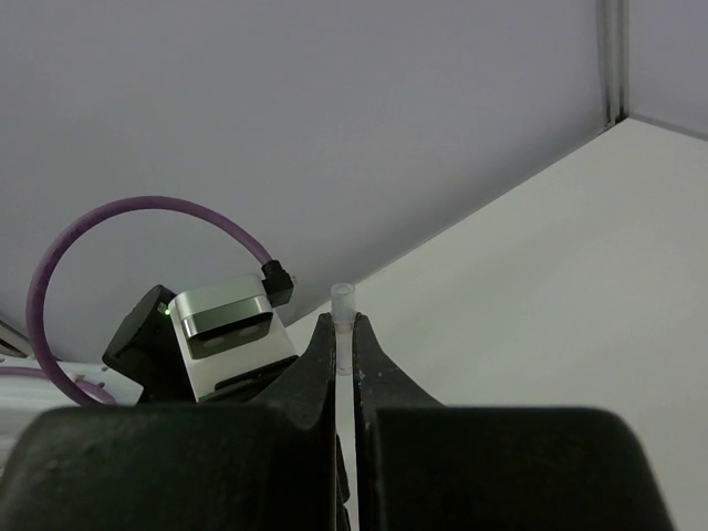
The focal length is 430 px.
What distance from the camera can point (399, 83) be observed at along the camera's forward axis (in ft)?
2.04

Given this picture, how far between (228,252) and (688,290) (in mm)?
603

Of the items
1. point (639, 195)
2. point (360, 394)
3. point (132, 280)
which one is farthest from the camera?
point (132, 280)

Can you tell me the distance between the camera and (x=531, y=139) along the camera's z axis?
751 millimetres

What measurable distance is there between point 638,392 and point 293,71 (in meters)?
0.55

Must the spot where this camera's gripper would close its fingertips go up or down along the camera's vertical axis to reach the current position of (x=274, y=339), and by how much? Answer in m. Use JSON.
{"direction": "down", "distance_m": 0.020}

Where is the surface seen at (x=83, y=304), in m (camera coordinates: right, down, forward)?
(-0.402, 0.057, 0.642)

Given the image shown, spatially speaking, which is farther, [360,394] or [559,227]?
[559,227]

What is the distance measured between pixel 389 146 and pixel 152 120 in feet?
1.10

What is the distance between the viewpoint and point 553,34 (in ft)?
2.16

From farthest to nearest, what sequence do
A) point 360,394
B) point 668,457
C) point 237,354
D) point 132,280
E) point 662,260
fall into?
point 132,280
point 662,260
point 668,457
point 237,354
point 360,394

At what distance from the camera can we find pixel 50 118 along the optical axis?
19.88 inches

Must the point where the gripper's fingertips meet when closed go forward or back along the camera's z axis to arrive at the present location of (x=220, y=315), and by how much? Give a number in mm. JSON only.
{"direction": "forward", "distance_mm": 53}

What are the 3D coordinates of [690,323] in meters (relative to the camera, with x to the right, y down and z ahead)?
(0.357, 0.060, 0.451)

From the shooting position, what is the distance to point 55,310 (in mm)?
632

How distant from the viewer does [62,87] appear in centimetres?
49.3

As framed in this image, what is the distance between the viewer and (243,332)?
220mm

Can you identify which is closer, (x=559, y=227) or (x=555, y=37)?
(x=559, y=227)

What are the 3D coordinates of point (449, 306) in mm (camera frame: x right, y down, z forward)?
(135, 56, 600)

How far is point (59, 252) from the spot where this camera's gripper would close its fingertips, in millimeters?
158

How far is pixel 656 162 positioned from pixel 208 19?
64.2 cm

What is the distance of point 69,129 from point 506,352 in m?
0.59

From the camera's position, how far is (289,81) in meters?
0.57

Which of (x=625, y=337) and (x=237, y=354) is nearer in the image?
(x=237, y=354)

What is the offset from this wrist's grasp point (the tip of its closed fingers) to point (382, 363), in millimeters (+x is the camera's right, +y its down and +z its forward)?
(9, 2, -47)

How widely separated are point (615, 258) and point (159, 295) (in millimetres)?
529

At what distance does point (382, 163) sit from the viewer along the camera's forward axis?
0.68 metres
